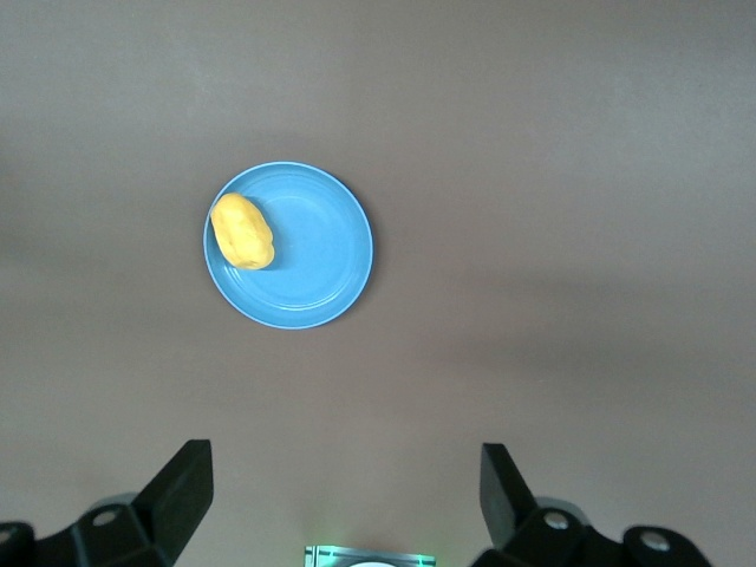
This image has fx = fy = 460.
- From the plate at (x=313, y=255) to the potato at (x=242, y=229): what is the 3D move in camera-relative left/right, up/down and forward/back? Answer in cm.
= left: 7.0; up: 2.5; back: 5.4
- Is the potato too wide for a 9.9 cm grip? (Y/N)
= N
